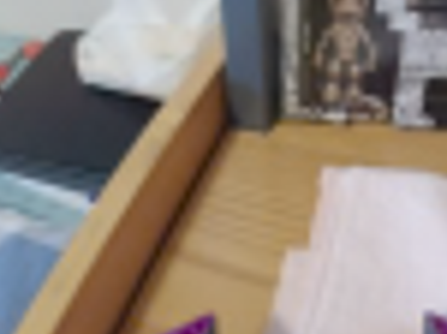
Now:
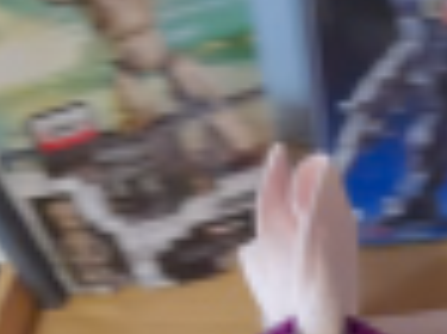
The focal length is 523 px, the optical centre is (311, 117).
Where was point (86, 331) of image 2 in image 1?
[293, 165]
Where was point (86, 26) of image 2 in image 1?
out of view
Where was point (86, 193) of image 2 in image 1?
out of view
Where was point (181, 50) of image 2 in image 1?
out of view
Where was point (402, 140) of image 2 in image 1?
out of view
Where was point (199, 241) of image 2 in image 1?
out of view
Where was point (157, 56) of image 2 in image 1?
out of view
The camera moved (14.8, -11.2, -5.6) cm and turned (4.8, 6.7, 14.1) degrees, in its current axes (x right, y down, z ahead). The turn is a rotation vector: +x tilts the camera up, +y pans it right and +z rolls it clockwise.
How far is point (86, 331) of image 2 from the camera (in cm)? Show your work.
Same point in image 1: (293, 165)
Lens distortion: too large to triangulate
Estimated depth ≈ 36.4 cm
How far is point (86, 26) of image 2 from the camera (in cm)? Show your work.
Same point in image 1: out of view, so can't triangulate
Estimated depth ≈ 27.6 cm
